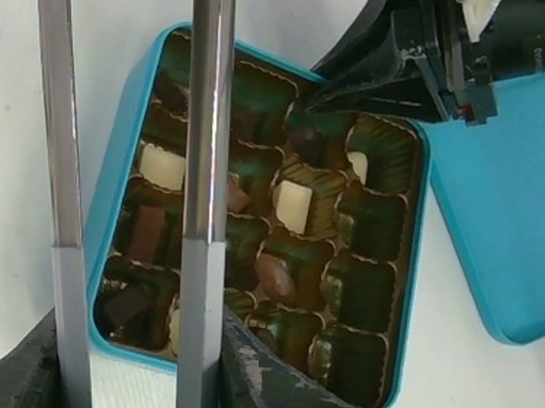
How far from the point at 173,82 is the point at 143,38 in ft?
0.206

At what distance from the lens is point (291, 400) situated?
0.090m

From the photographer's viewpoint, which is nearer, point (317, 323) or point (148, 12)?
point (317, 323)

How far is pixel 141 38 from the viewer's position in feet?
1.288

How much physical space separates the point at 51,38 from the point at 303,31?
370 mm

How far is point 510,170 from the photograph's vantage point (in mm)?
519

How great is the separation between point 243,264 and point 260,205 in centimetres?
3.6

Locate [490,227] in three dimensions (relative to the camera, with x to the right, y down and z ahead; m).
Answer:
(0.155, 0.018, 0.497)

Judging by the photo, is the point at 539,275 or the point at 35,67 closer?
the point at 35,67

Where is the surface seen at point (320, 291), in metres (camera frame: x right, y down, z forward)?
(0.025, 0.050, 0.367)

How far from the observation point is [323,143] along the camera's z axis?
0.388 metres

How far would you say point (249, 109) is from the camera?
37.6cm

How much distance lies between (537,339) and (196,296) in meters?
0.454

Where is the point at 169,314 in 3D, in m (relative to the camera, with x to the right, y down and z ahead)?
(-0.055, 0.058, 0.325)

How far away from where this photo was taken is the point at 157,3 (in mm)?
404

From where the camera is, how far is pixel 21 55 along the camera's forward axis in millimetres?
351

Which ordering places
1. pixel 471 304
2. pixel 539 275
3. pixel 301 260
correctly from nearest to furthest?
pixel 301 260, pixel 471 304, pixel 539 275

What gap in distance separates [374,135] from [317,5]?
128 mm

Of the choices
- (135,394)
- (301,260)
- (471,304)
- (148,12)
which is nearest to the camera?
(135,394)

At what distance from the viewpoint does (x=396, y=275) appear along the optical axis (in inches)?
14.93

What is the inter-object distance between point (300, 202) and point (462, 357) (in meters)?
0.180

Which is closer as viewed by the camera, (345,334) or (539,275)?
(345,334)

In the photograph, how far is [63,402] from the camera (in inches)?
3.87
